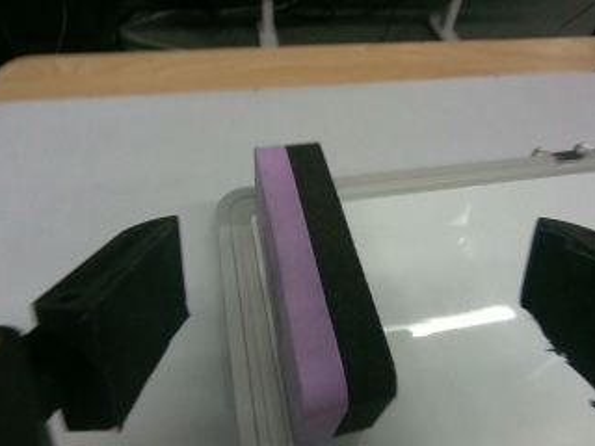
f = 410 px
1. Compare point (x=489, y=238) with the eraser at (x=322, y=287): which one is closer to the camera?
The eraser at (x=322, y=287).
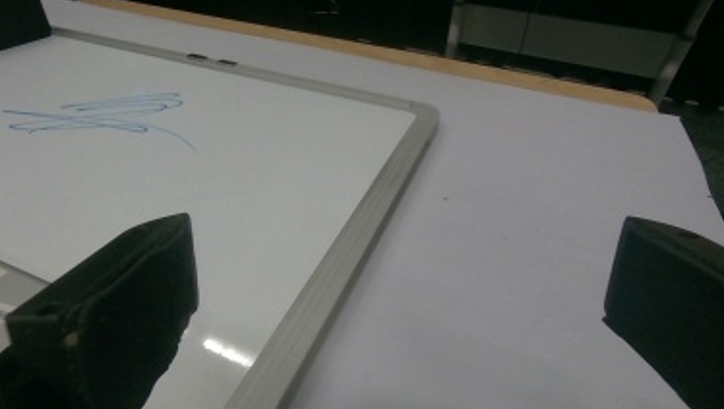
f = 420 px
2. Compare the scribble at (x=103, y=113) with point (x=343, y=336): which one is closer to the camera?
Point (x=343, y=336).
